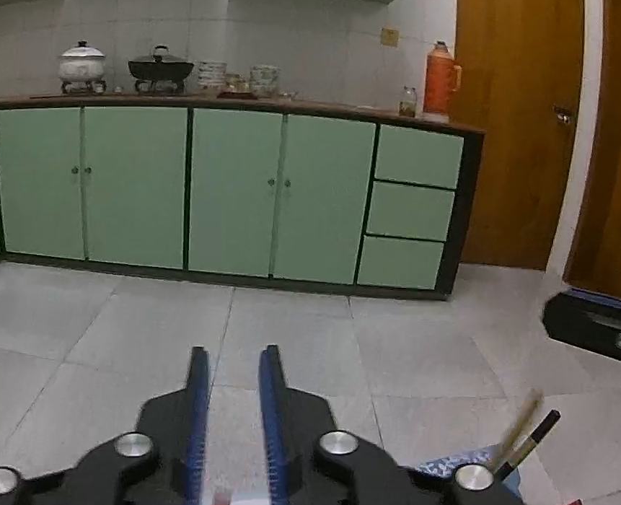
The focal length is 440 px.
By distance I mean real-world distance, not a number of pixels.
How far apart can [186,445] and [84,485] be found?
0.022 metres

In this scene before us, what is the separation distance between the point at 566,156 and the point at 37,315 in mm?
2861

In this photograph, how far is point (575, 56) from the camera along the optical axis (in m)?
2.100

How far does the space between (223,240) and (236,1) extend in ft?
3.935

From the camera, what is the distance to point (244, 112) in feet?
5.299

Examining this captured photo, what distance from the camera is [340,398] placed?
50.96 inches

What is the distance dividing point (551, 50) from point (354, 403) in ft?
7.199

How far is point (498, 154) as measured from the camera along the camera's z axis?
2.300 meters

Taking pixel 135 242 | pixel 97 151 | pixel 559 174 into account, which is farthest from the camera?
pixel 559 174

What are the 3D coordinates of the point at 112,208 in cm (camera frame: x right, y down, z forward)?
(-82.6, -18.5, 172.4)

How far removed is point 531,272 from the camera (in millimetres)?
2519

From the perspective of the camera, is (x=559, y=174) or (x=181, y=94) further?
(x=559, y=174)

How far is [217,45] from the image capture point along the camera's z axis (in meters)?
1.989

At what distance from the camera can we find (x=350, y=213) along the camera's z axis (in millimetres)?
1792

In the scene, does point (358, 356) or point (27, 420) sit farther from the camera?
point (358, 356)

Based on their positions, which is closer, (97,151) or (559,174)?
(97,151)

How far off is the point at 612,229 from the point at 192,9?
2662 mm

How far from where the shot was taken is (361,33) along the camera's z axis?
79.58 inches

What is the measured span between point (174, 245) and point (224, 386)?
0.761 metres

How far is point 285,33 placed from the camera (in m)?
1.998

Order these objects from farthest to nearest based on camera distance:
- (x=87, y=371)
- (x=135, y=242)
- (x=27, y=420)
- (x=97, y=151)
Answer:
(x=135, y=242), (x=97, y=151), (x=87, y=371), (x=27, y=420)

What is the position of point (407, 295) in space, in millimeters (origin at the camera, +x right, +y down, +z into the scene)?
(441, 191, 1958)

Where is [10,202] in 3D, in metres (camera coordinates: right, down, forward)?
(-1.353, -0.230, 1.669)
